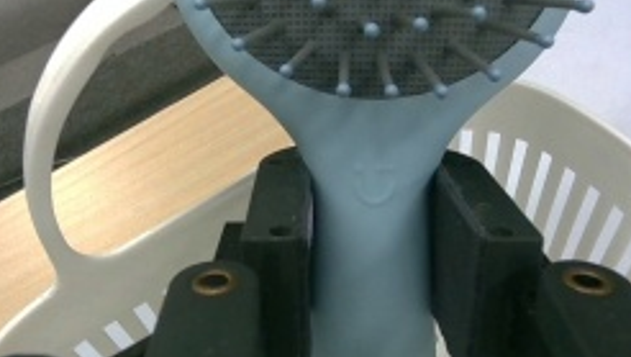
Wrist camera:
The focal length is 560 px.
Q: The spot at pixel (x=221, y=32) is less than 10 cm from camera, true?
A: Yes
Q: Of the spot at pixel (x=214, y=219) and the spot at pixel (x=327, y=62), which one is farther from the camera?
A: The spot at pixel (x=214, y=219)
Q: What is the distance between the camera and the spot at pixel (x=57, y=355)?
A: 13.3 cm
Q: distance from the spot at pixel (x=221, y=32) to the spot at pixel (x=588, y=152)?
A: 10.5 cm
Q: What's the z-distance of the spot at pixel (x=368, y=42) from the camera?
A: 8.5 cm
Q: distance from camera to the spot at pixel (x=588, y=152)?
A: 14.4 cm
